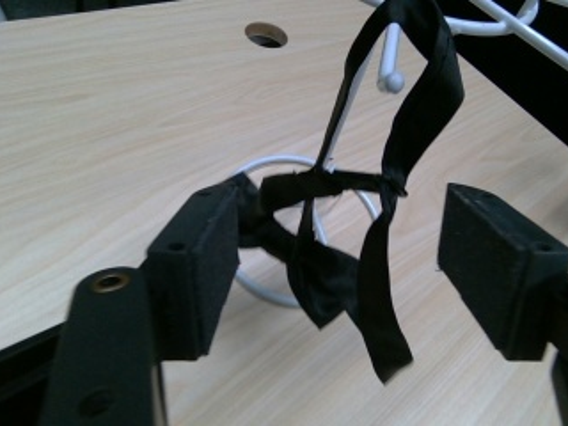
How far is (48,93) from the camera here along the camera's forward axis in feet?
1.083

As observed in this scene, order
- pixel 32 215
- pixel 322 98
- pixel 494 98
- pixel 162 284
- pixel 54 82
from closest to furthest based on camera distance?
pixel 162 284
pixel 32 215
pixel 54 82
pixel 322 98
pixel 494 98

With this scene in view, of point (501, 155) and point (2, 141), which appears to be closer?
point (2, 141)

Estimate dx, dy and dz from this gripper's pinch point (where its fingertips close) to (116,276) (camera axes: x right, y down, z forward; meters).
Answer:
(-0.051, 0.010, -0.034)

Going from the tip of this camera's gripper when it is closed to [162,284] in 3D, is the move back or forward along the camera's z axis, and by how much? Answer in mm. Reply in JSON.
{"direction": "back", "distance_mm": 33}

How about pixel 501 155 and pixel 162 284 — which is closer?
pixel 162 284

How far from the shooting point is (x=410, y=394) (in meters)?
0.249

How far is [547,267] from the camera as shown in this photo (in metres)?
0.071

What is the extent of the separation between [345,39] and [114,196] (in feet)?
1.112

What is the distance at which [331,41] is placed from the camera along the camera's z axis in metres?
0.465

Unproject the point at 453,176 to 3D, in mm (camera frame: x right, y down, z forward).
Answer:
(172, -37, 376)

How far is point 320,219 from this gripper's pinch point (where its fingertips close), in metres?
0.203

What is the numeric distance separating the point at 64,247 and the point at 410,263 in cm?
25.0

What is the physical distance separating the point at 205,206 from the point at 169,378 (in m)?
0.173

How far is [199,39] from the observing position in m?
0.413

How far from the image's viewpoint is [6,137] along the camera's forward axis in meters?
0.299

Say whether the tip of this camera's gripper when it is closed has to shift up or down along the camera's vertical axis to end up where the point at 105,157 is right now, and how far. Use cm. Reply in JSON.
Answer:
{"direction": "up", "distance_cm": 4.5}

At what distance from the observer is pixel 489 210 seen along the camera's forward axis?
0.088 meters

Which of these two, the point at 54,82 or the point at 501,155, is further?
the point at 501,155

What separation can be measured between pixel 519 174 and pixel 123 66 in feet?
1.365

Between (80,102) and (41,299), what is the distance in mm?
172

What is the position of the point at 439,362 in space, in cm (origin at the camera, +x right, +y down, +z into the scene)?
(11.0, 10.7, 26.5)

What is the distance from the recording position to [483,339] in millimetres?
281

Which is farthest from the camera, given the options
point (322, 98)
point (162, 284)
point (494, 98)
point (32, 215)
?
point (494, 98)

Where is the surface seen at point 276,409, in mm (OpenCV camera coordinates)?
(-4, 117, 231)

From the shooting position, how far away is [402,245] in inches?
12.39

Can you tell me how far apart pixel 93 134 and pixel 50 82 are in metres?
0.067
